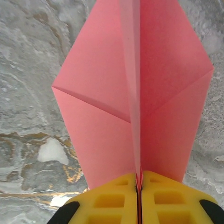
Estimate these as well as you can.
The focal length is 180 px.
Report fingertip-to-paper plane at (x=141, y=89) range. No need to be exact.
The paper plane at (x=141, y=89) sits 5 cm from the gripper's fingertips.
